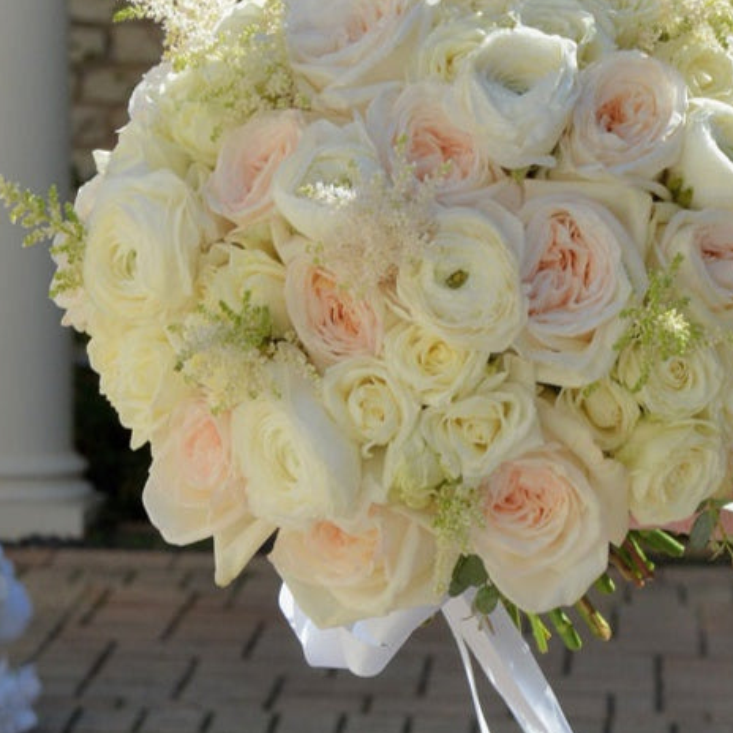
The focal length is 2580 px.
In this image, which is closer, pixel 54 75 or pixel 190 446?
pixel 190 446

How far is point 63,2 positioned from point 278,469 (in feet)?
18.9

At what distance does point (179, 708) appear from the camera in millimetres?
5787

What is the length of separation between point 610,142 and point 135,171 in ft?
1.12

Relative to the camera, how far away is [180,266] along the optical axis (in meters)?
1.75

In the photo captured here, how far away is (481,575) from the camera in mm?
1800

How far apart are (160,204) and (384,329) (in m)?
0.18

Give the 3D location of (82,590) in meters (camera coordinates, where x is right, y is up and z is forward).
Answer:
(-0.76, -0.60, 6.96)

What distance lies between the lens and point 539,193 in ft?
5.72

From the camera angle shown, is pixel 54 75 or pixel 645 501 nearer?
pixel 645 501

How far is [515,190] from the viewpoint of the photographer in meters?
1.76

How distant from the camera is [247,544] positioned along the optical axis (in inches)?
71.3

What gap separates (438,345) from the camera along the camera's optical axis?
5.63ft

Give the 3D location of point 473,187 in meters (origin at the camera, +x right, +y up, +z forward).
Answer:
(0.07, 0.12, 1.74)

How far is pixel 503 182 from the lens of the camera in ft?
5.75

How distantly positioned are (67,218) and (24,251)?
539 centimetres

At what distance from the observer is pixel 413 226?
5.55ft

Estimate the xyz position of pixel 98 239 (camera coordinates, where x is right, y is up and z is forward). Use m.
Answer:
(-0.18, 0.09, 1.80)

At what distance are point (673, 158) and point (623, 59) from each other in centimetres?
8

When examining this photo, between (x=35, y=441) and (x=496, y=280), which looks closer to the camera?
(x=496, y=280)

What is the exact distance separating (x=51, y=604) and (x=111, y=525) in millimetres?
1065
